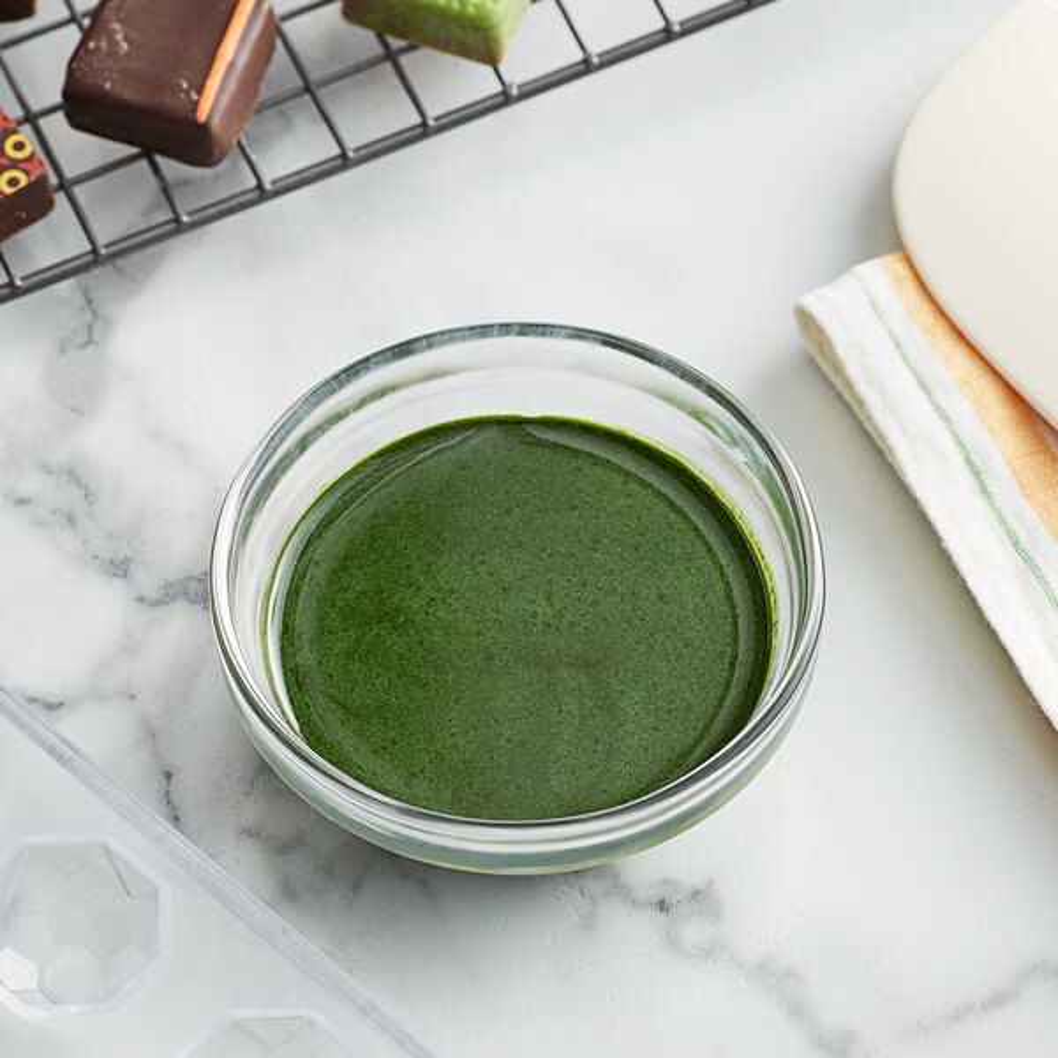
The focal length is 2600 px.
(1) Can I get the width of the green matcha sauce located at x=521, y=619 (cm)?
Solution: 7.7 cm
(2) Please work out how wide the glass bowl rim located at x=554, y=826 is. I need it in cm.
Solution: 8.8 cm
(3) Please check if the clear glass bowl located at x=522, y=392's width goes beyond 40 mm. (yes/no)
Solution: yes
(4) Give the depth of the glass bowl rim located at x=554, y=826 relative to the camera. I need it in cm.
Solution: 36.6 cm
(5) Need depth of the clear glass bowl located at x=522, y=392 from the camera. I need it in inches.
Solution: 16.6 in
